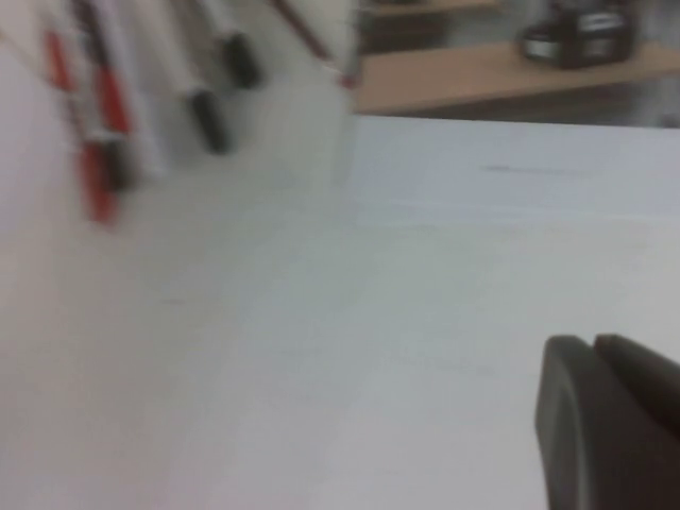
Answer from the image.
Input: What distance separates point 629,335 from the camera?
A: 21 inches
B: 14 inches
Output: B
Input: how far away is point 363,41 from the camera in this shot
A: 30 inches
B: 15 inches
Output: B
Input: Let me know the depth of the white table at 318,350.
A: 5 inches
B: 9 inches
C: 3 inches
D: 15 inches
Output: D
Input: Can you tell how far point 296,132 is from the camera?
A: 34 inches
B: 23 inches
C: 15 inches
D: 52 inches
Output: C
Input: Which sits closer to the camera, point 77,82 or point 653,279, in this frame?
A: point 77,82
B: point 653,279
Output: B
